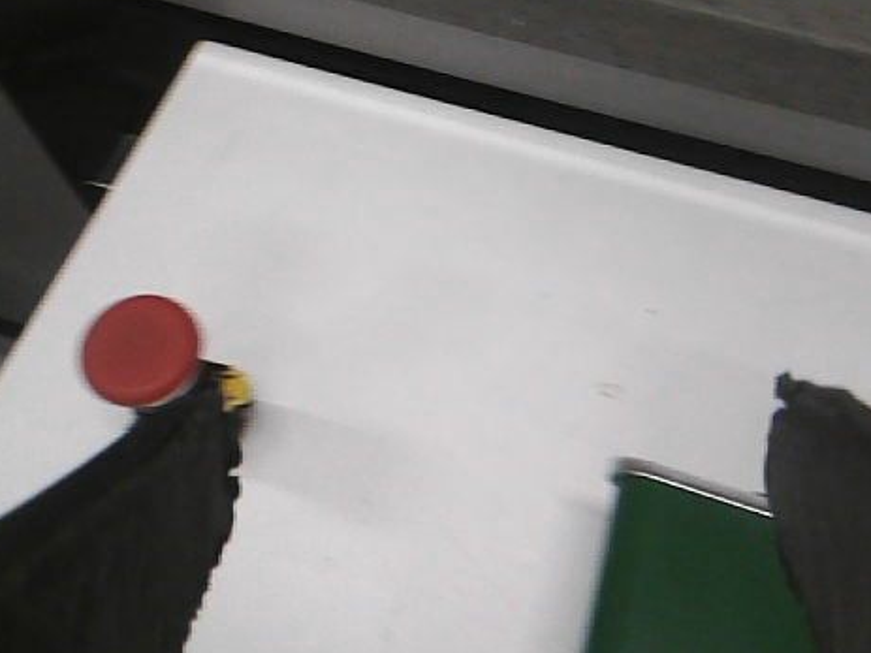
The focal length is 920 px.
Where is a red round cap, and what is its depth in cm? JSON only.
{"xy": [142, 350], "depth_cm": 29.3}
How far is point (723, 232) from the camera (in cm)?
40.8
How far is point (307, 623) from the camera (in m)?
0.320
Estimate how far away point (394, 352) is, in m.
0.374
